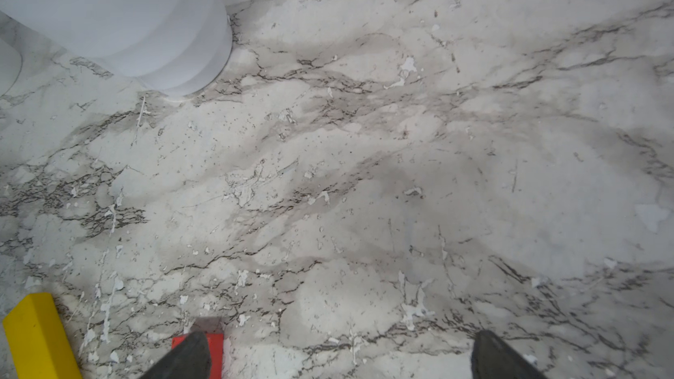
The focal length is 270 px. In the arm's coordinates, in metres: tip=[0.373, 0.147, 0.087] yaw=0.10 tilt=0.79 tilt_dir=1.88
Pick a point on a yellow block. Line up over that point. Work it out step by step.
Yellow block: at (45, 363)
Where the gripper would land: (360, 322)
Error right in the picture ≈ -0.225 m
Error up in the picture ≈ -0.032 m
Picture right, in the arm's axes = (cos(yaw), sin(yaw)) = (cos(0.10), sin(0.10)) = (0.995, 0.100)
Picture up, in the arm's axes = (-sin(yaw), cos(yaw)) = (-0.100, 0.995)
Move = error right × picture right + error up × picture up = -0.225 × (0.995, 0.100) + (-0.032) × (-0.100, 0.995) = (-0.221, -0.054) m
New position = tip + move = (0.373, 0.147) + (-0.221, -0.054) = (0.152, 0.093) m
Length of the move = √((-0.221)² + (-0.054)²) = 0.228 m
Lined up before the move (within 0.02 m)? 0.228 ≥ 0.02, so no
